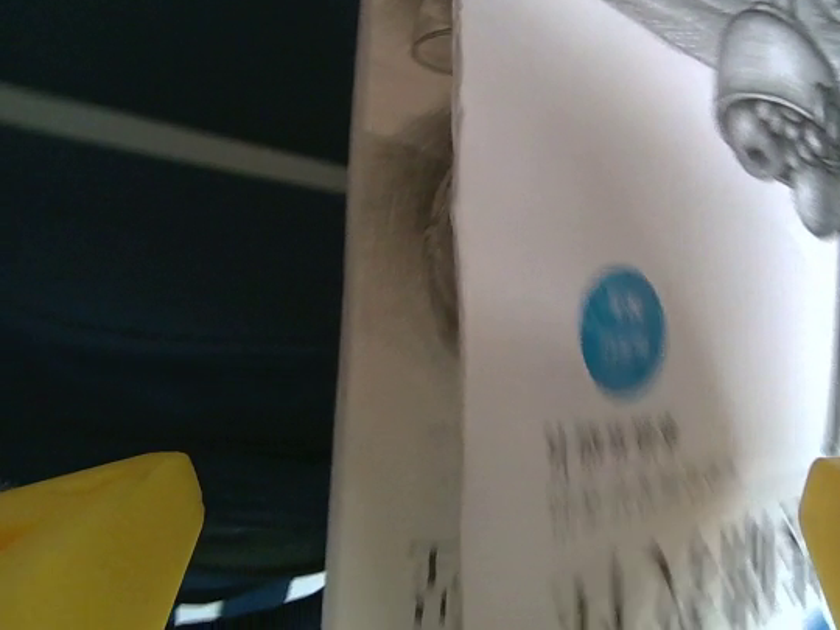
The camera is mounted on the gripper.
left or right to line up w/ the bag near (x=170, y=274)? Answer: In the photo, the bag near (x=170, y=274) is found to the left of the gripper.
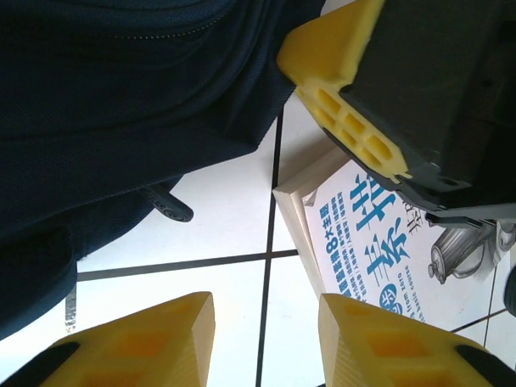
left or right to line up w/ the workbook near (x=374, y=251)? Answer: In the photo, the workbook near (x=374, y=251) is found to the right of the gripper.
